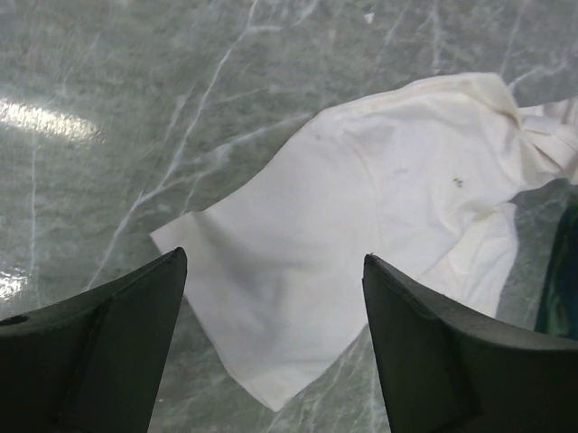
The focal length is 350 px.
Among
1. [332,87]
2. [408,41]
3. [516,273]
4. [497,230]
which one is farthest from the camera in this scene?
[516,273]

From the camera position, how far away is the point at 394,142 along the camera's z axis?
30.4 cm

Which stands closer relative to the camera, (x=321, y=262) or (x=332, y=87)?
(x=321, y=262)

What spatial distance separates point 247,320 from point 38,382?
21.7 cm

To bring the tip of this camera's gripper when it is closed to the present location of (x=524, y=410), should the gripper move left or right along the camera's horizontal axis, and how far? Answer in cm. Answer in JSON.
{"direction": "right", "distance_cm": 4.1}

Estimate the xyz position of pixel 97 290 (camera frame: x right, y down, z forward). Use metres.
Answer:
(-0.052, 0.020, 0.097)

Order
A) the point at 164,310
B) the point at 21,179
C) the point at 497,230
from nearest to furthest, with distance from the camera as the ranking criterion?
1. the point at 164,310
2. the point at 21,179
3. the point at 497,230

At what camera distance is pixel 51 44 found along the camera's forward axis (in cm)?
20.0

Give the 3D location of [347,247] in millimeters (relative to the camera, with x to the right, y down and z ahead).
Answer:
(46, 23, 276)

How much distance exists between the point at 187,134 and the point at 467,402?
225mm

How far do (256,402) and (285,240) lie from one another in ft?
0.456

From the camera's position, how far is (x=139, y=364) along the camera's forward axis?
0.341 ft

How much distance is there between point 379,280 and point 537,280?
505 millimetres

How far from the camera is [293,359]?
283 millimetres

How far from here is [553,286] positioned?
0.504 m

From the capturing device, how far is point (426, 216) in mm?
308

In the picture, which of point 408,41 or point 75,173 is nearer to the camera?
point 75,173

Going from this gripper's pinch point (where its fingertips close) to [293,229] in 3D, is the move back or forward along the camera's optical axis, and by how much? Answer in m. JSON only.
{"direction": "forward", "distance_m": 0.117}

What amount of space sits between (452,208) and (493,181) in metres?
0.060

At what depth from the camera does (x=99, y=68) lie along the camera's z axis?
8.37 inches

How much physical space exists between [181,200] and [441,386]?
207 millimetres

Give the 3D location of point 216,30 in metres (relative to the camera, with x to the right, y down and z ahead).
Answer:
(-0.050, -0.132, 0.245)

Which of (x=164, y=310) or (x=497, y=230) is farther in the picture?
(x=497, y=230)

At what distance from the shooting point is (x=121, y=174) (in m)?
0.224

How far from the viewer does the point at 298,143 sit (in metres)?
0.278

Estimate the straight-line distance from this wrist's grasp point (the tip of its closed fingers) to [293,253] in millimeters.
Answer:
117

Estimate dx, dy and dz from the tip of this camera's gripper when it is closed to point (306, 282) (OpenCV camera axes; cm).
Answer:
(2.0, 3.1, 11.9)
